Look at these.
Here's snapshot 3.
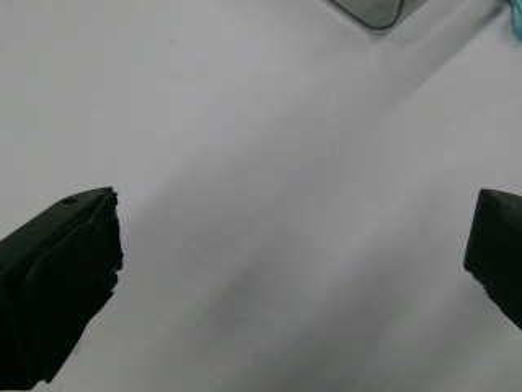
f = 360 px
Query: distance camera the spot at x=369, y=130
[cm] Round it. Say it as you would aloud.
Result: Fourteen centimetres
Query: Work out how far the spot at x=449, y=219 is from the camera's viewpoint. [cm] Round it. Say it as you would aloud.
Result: Twelve centimetres
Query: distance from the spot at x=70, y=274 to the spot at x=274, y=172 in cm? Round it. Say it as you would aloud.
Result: Nine centimetres
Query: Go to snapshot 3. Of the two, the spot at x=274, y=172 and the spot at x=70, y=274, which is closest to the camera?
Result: The spot at x=70, y=274
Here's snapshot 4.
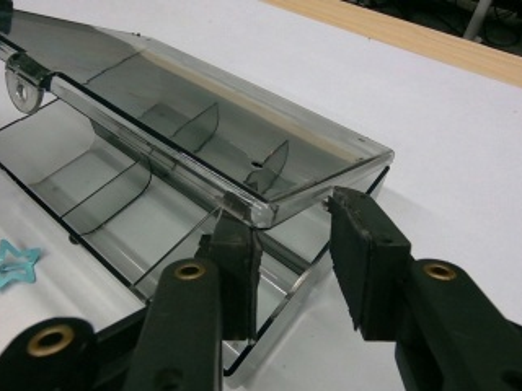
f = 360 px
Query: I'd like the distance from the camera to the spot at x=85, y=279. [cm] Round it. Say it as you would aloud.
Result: Nineteen centimetres
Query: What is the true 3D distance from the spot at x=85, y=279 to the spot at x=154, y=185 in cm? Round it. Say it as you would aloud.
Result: Seven centimetres
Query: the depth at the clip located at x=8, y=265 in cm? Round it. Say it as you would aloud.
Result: Nineteen centimetres
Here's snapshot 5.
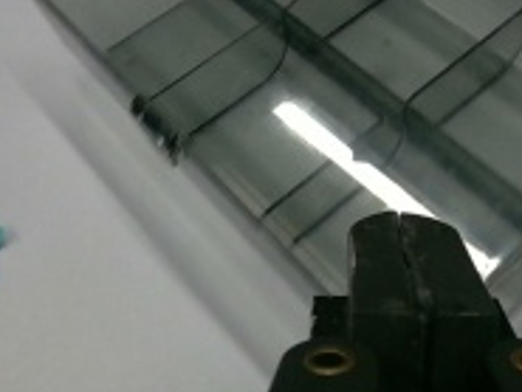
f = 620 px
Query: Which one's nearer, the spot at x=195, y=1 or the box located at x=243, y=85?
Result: The box located at x=243, y=85
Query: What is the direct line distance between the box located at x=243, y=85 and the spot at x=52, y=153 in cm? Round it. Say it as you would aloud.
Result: Seven centimetres
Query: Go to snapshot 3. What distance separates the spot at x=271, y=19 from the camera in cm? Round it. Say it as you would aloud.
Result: Sixteen centimetres
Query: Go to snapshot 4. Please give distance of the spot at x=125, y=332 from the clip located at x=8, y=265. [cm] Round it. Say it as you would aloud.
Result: Seventeen centimetres
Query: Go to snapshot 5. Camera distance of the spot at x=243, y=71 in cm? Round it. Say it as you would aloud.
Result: Twenty-three centimetres
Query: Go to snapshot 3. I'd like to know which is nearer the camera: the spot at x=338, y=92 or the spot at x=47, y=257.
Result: The spot at x=47, y=257
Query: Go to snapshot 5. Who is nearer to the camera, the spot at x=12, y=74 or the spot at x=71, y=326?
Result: The spot at x=71, y=326
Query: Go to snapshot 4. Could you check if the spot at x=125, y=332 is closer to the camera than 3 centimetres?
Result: No
